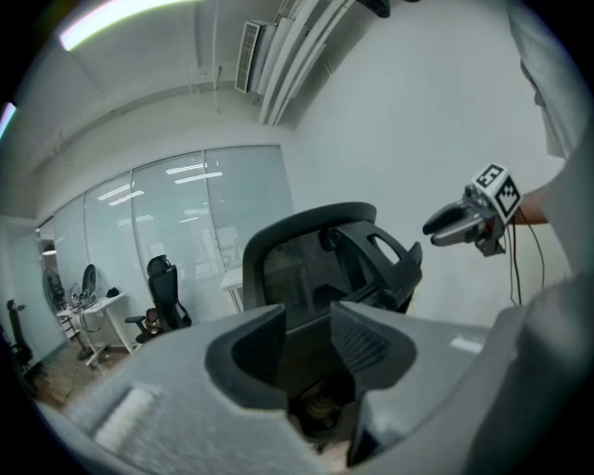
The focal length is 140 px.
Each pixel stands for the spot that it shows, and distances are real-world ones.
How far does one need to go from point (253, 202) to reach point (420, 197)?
1.665m

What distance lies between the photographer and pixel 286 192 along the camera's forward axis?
1842mm

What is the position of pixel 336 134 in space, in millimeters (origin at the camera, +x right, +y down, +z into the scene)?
(333, -1012, 1182)

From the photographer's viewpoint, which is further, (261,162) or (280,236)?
(261,162)

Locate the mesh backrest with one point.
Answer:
(316, 264)

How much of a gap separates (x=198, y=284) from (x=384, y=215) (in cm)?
206.1

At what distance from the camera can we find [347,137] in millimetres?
1086

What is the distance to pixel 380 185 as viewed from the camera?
944 millimetres

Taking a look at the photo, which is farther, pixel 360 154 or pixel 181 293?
pixel 181 293

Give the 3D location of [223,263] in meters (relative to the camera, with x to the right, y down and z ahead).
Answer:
(-0.948, 0.328, 1.532)

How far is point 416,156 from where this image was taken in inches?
25.54

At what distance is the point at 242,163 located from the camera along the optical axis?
1601 mm

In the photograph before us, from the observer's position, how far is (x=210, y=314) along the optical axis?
1.456 meters

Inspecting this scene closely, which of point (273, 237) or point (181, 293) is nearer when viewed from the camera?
point (273, 237)

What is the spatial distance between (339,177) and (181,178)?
182.3 cm

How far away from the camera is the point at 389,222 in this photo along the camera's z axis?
953 mm

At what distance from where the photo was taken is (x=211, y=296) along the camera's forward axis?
146.9cm

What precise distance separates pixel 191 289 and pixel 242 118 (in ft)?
7.790
